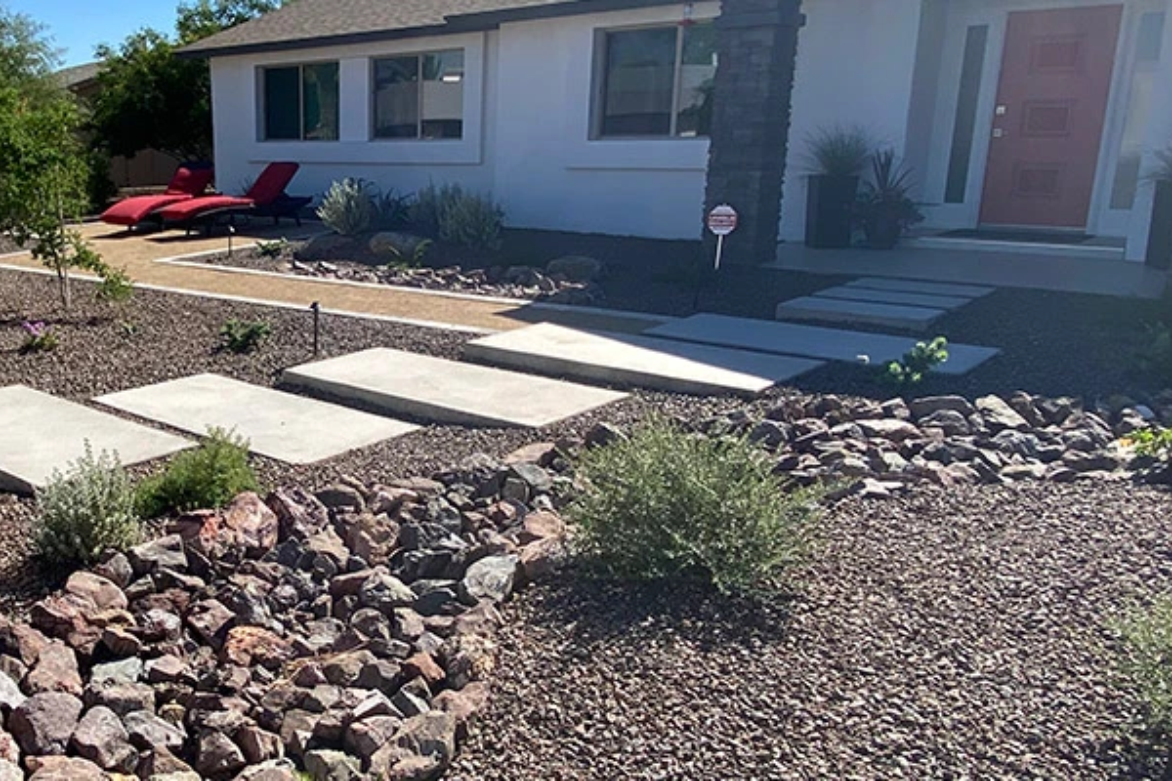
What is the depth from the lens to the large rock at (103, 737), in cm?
283.0
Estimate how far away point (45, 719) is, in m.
2.91
